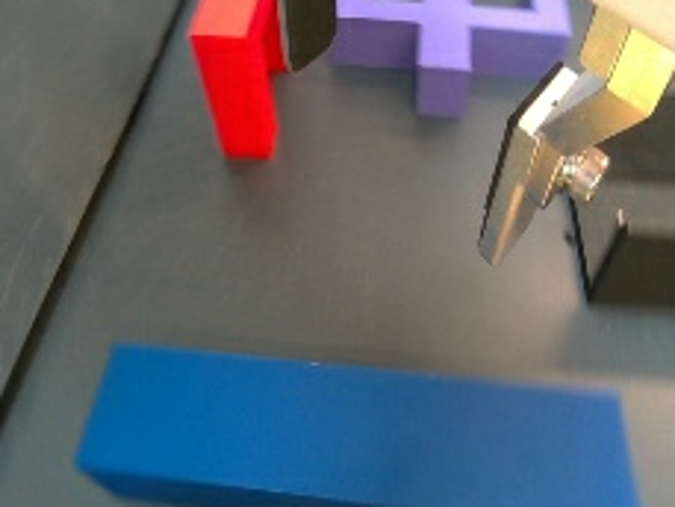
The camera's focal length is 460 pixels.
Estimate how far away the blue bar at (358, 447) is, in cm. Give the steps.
True size ≈ 19.8 cm
Endpoints: (90, 420), (633, 475)
Size in pixels = sqrt((633 - 90)^2 + (475 - 420)^2) = 546 px
Distance from the camera = focal length * true size / size in pixels = 460 * 19.8 / 546 = 16.7 cm
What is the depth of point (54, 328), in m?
0.233
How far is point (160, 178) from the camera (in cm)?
27.9
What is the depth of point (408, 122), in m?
0.294
